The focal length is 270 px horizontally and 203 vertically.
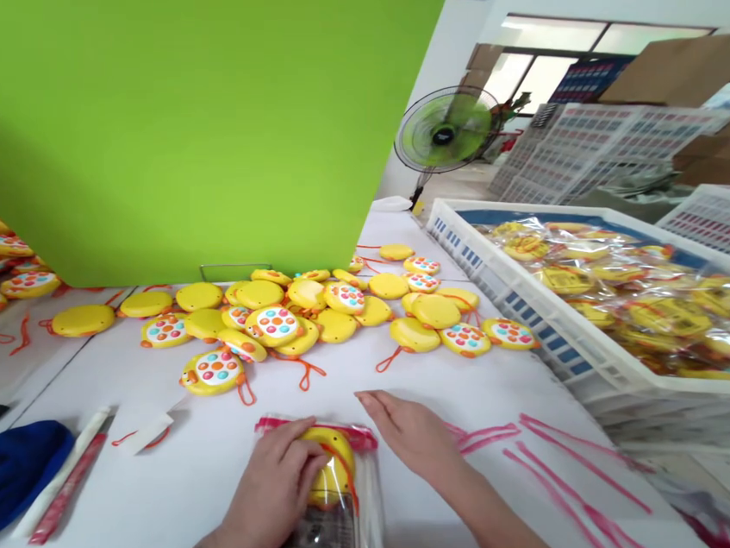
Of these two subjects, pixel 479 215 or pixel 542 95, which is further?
pixel 542 95

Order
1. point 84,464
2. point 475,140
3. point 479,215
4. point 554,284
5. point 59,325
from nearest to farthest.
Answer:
1. point 84,464
2. point 59,325
3. point 554,284
4. point 479,215
5. point 475,140

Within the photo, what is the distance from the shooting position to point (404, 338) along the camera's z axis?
0.500m

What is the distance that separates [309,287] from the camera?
0.521 metres

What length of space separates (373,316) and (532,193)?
3.458 metres

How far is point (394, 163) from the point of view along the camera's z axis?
8.490 feet

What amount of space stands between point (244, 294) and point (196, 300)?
99mm

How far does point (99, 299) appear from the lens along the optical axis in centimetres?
44.9

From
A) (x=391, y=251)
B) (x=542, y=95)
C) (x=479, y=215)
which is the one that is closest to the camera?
(x=391, y=251)

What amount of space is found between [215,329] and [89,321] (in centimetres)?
22.4

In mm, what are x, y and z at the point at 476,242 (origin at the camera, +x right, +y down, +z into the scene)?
(282, -110, 809)

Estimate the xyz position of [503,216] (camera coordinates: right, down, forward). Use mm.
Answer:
(492, -280, 1154)

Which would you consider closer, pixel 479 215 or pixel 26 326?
pixel 26 326

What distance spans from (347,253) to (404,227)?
0.518 meters

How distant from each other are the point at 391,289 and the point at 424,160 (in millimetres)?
1408

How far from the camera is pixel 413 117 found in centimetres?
151.8

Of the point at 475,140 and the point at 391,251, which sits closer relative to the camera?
the point at 391,251

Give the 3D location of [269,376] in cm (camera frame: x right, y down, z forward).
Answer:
(-15.0, 21.6, 40.1)

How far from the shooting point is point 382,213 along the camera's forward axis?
1.127m

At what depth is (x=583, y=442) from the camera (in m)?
0.443

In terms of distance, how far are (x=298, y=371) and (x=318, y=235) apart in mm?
324

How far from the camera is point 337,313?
0.502 m

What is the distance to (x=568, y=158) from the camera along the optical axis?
2.893 metres
